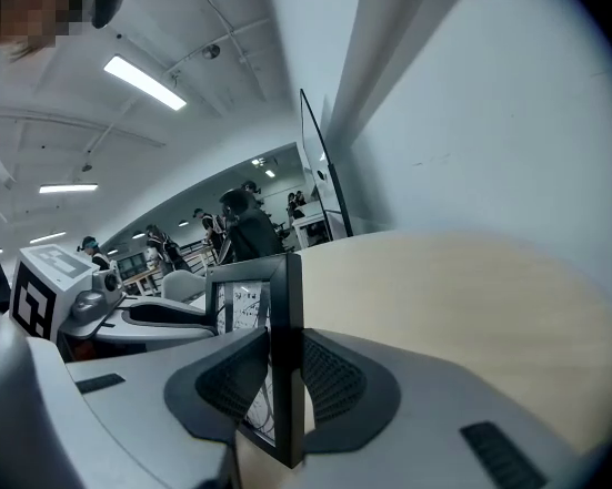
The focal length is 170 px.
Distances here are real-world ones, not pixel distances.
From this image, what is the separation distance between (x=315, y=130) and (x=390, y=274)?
1.046 m

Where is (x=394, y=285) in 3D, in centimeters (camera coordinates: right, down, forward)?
(18.8, 8.6, 33.2)

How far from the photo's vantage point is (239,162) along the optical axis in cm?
295.4

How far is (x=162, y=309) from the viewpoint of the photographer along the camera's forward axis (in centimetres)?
14.2

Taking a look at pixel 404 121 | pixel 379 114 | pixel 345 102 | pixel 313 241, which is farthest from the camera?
pixel 313 241

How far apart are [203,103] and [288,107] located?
1.630 m

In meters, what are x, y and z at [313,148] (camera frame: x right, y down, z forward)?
(0.083, -0.846, 1.347)

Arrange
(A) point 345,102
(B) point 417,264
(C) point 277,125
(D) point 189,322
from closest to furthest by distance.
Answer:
(D) point 189,322 → (B) point 417,264 → (A) point 345,102 → (C) point 277,125

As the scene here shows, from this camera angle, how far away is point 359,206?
1711 mm

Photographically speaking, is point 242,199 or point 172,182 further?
point 172,182

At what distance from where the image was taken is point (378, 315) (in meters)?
0.267

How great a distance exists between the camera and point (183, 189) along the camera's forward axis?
3.009 m

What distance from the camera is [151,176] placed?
2.824m

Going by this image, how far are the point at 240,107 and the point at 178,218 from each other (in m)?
3.633

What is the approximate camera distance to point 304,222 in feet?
9.064

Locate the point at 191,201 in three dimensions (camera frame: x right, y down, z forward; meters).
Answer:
(-3.264, -1.261, 4.051)

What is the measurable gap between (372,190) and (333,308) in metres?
1.154

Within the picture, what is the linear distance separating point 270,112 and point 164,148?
254.2cm

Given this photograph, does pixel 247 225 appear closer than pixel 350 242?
No

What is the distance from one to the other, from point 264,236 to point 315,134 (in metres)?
0.803

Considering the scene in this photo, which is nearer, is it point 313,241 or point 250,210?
point 250,210

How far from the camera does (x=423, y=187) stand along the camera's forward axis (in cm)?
64.3

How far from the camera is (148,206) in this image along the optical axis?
3021 mm
